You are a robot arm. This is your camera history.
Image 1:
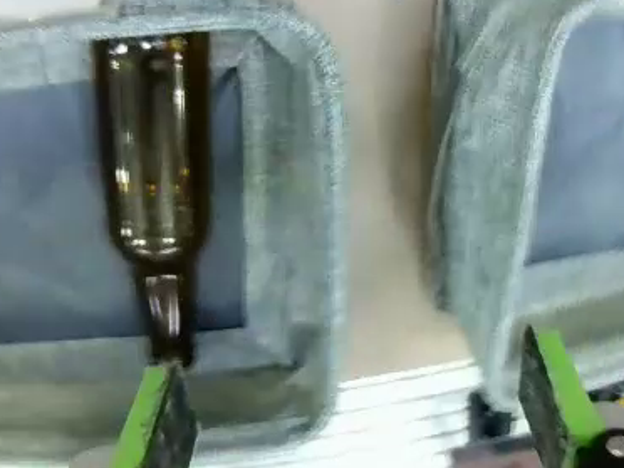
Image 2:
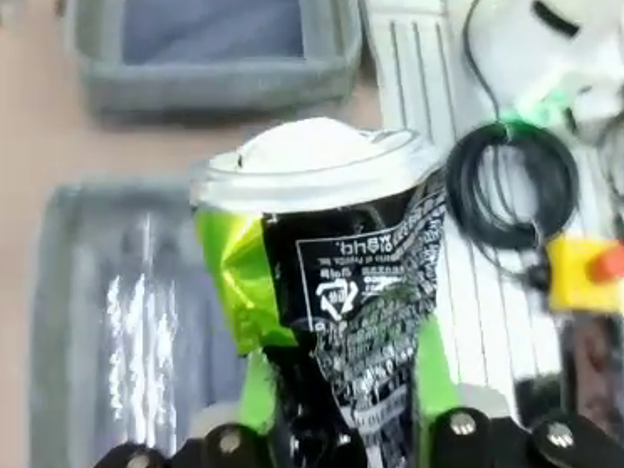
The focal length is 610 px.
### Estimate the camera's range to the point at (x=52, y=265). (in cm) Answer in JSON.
{"result_cm": 36.9}

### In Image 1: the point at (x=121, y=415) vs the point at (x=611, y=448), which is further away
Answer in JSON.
{"result": "point at (x=121, y=415)"}

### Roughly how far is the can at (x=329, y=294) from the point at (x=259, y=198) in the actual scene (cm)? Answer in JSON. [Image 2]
{"result_cm": 2.2}

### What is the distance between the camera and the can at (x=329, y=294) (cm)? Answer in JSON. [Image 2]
{"result_cm": 11.4}

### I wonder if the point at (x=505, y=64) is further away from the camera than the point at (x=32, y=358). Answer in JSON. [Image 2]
{"result": true}

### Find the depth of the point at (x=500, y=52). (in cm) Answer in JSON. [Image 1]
{"result_cm": 24.3}

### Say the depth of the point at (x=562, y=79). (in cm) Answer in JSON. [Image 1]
{"result_cm": 32.9}

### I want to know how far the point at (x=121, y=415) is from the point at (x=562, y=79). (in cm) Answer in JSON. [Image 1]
{"result_cm": 32.0}

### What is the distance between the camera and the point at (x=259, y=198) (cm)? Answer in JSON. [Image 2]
{"result_cm": 10.8}

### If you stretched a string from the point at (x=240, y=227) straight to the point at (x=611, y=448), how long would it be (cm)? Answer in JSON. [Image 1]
{"result_cm": 26.4}

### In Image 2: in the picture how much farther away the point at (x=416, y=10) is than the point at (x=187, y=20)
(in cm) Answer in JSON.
{"result_cm": 21.3}

